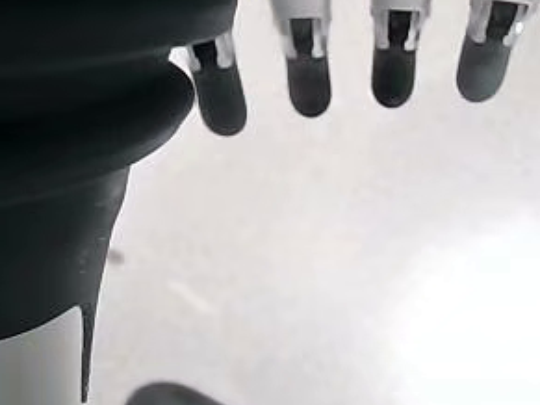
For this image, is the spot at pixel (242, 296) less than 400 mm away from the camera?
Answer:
no
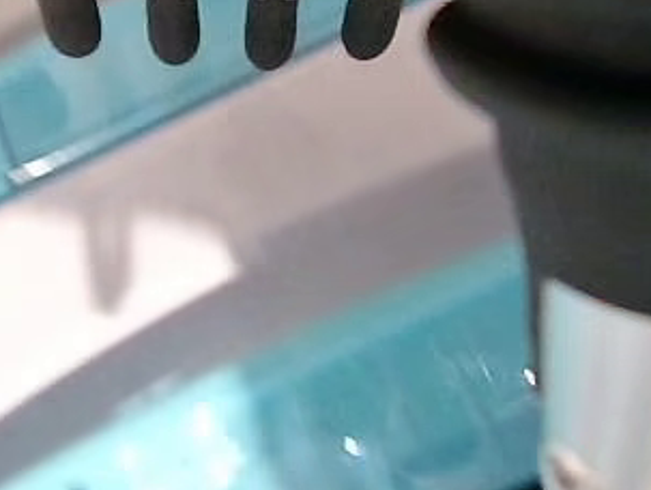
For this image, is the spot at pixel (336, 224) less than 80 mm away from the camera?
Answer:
no
